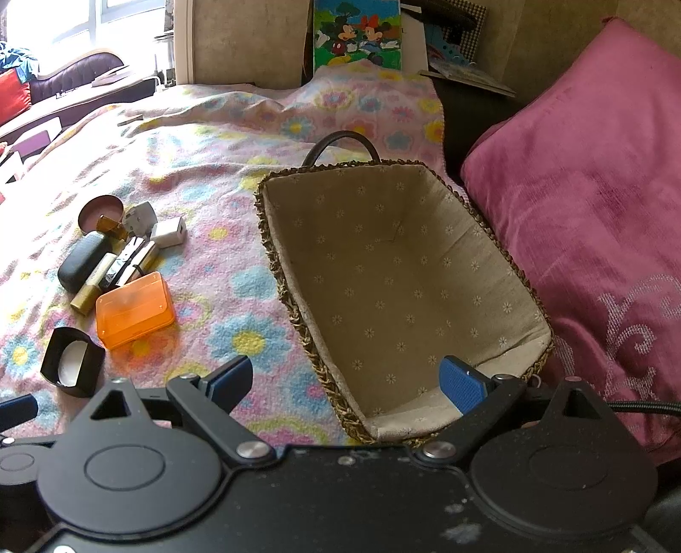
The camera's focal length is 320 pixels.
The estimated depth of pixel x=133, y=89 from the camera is 35.6 inches.
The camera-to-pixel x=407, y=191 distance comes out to 12.6 inches.
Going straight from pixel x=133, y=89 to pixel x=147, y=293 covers 49.1 inches.
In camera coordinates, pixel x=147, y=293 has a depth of 10.5 inches.
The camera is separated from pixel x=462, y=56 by 33.4 inches.
